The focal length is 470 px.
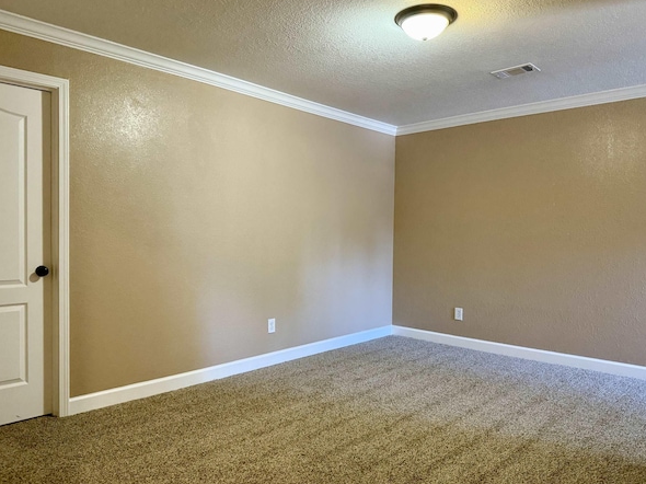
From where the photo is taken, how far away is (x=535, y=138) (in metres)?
4.47

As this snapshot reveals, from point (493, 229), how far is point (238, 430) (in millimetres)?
3245

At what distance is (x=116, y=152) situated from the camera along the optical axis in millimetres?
3194

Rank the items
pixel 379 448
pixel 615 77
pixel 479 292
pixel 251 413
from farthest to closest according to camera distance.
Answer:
1. pixel 479 292
2. pixel 615 77
3. pixel 251 413
4. pixel 379 448

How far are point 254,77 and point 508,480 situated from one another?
3226mm

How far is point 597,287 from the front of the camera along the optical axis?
13.5ft

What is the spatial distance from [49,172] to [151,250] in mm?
813

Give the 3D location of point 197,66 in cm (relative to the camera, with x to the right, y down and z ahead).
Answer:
(-94, -131, 351)

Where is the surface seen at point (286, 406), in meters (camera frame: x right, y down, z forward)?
(-0.25, 1.13, 3.18)

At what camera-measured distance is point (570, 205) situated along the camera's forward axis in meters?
4.27

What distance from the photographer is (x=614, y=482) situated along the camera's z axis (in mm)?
2237

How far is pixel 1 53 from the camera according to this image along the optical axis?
2.73m

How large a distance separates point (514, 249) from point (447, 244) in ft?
2.35

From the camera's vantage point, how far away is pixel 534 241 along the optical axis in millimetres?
4486

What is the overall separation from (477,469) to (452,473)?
0.15 metres

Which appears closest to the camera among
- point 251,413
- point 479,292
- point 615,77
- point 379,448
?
point 379,448

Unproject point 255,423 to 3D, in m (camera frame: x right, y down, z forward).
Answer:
(-0.42, 1.13, 2.90)

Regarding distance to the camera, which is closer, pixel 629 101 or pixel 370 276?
pixel 629 101

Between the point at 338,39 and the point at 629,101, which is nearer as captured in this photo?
the point at 338,39

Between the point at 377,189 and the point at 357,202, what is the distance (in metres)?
0.38

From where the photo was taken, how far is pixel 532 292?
4.50 metres

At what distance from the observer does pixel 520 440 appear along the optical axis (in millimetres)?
2686
